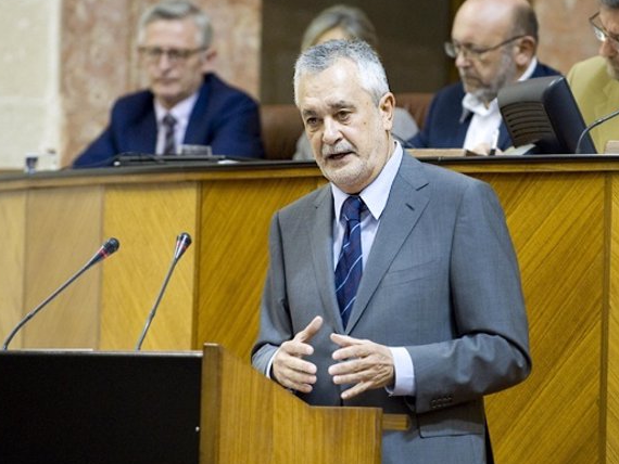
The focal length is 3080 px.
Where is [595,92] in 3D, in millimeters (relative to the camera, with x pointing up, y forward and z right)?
(491, 10837, 1008)

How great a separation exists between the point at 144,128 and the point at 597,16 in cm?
351

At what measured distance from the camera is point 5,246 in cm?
1207

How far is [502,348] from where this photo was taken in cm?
697

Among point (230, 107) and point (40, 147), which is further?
point (40, 147)

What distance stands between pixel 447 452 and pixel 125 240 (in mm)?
3975

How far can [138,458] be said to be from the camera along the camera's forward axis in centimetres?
653

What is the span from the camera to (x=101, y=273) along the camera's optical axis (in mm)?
11020

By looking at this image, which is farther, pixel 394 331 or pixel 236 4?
pixel 236 4

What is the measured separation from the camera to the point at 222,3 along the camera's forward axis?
1601 centimetres

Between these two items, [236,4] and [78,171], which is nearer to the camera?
[78,171]

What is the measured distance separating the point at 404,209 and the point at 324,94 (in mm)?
337

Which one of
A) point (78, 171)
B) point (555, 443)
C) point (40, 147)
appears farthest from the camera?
point (40, 147)

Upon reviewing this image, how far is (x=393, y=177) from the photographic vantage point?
294 inches

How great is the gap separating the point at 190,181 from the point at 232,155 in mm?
2645

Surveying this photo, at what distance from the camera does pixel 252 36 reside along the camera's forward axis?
52.6 feet

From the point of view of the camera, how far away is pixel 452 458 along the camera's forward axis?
6.99 meters

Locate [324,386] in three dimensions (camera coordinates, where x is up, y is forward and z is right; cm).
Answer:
(-36, 722, 3)

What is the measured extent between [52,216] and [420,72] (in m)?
6.52

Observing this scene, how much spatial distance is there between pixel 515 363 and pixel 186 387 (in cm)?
90

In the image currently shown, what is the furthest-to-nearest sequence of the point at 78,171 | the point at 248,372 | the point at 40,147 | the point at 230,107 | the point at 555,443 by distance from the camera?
the point at 40,147
the point at 230,107
the point at 78,171
the point at 555,443
the point at 248,372

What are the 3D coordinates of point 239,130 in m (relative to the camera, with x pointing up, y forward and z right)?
(0.44, 13.38, -0.30)

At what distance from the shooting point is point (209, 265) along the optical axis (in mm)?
10237
